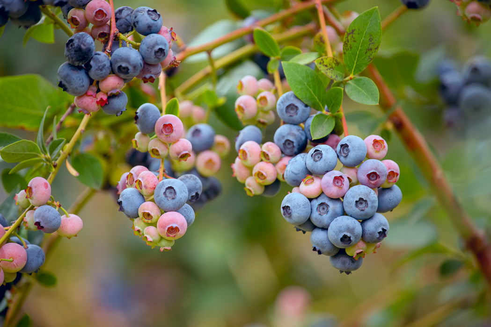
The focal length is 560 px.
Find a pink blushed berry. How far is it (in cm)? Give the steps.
Pixel: (334, 184)
Opposite edges: (322, 176), (346, 191)
Span in pixels = √((346 - 322)² + (191 - 176)²) = 28 px
Actual span ≈ 1.3 cm
Depth = focal length × actual span / span in pixels = 560 × 1.3 / 28 = 26.0 cm
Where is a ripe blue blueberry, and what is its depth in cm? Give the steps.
Pixel: (296, 208)
Opposite edges: (291, 193), (299, 224)
Span in pixels = √((299 - 291)² + (224 - 193)²) = 32 px
Actual span ≈ 1.5 cm
Depth = focal length × actual span / span in pixels = 560 × 1.5 / 32 = 26.2 cm
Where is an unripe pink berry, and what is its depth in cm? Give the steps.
Pixel: (172, 225)
Opposite edges: (157, 227), (187, 224)
Span in pixels = √((187 - 157)² + (227 - 224)²) = 30 px
Actual span ≈ 1.4 cm
Depth = focal length × actual span / span in pixels = 560 × 1.4 / 30 = 26.1 cm
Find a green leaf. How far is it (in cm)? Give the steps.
Pixel: (362, 40)
Opposite edges: (351, 74), (376, 7)
Span in pixels = √((376 - 351)² + (74 - 7)²) = 72 px
Actual span ≈ 3.5 cm
Depth = focal length × actual span / span in pixels = 560 × 3.5 / 72 = 27.2 cm
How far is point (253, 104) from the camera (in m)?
0.309
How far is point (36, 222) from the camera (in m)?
0.263
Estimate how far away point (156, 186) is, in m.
0.270
